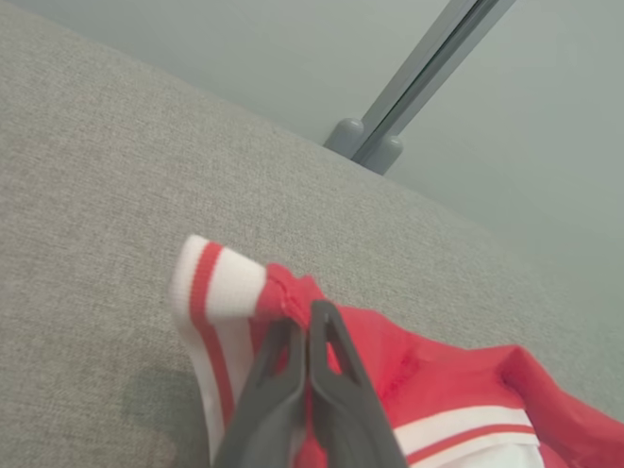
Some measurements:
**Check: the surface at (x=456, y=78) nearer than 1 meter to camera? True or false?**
true

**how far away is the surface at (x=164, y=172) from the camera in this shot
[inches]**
It's 8.4 inches away.

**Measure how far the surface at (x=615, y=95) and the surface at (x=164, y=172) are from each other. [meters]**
Roughly 0.690 meters.

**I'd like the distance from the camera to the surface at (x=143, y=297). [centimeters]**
About 16.5 centimeters.

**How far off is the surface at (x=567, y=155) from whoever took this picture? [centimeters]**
73.6 centimeters from the camera.

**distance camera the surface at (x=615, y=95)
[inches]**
I'd estimate 25.9 inches.

